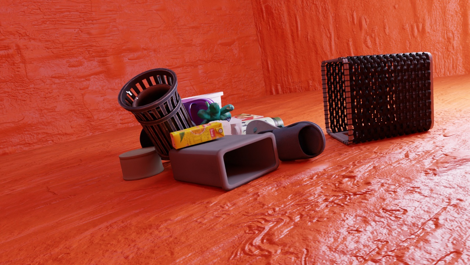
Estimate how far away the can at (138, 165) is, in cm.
106.1
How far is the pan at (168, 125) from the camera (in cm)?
107.4
